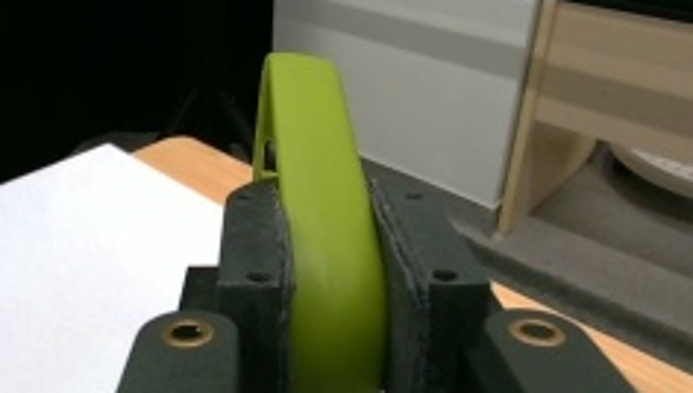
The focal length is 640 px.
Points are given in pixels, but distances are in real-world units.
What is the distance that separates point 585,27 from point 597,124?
0.685ft

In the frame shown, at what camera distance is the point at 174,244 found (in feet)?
1.718

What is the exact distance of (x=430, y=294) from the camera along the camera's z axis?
0.075 m

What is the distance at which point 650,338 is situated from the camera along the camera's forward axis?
1.416m

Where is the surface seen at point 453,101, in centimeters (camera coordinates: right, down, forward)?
(25.4, -23.2, 159.1)

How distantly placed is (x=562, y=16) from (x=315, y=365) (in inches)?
56.14

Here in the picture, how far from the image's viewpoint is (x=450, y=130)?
163.9cm

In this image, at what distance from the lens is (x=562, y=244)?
1691mm

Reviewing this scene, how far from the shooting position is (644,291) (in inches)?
61.01

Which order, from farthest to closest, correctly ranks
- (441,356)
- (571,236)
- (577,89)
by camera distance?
(571,236) → (577,89) → (441,356)

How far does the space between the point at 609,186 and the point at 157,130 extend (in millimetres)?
1303

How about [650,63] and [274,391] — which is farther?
[650,63]

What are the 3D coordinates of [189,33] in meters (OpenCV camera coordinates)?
(-0.403, -0.417, 1.591)

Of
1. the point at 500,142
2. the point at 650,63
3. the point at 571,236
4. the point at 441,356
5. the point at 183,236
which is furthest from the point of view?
the point at 571,236

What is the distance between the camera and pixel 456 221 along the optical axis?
174.8 cm

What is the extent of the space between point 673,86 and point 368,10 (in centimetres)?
71.4

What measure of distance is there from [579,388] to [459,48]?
60.14 inches

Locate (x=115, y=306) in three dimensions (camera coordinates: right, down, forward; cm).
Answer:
(-17.0, 8.1, 45.3)

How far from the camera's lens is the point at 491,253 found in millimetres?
1646

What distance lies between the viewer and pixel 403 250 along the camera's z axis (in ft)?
0.279

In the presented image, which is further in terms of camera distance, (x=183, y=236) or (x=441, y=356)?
(x=183, y=236)

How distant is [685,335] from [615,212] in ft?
1.530
